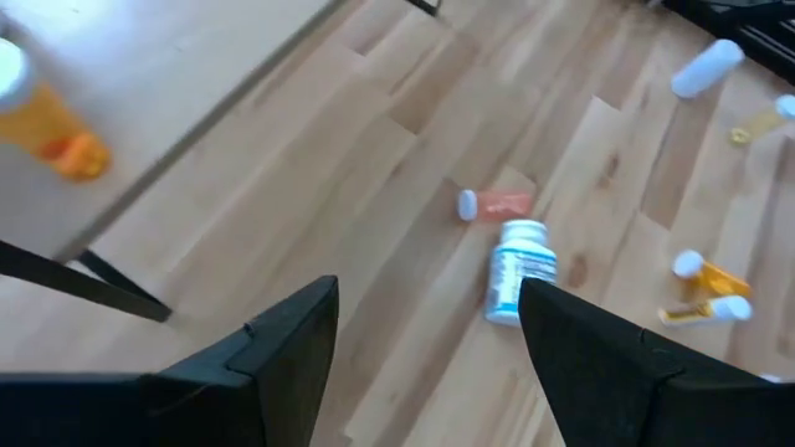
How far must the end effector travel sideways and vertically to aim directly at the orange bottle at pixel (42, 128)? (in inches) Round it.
Left 6in, up 2in.
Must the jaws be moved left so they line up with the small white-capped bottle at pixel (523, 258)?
No.
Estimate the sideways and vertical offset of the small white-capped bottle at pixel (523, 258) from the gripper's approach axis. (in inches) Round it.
Right 3in, down 3in.
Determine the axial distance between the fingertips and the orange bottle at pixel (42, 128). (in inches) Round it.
2in.
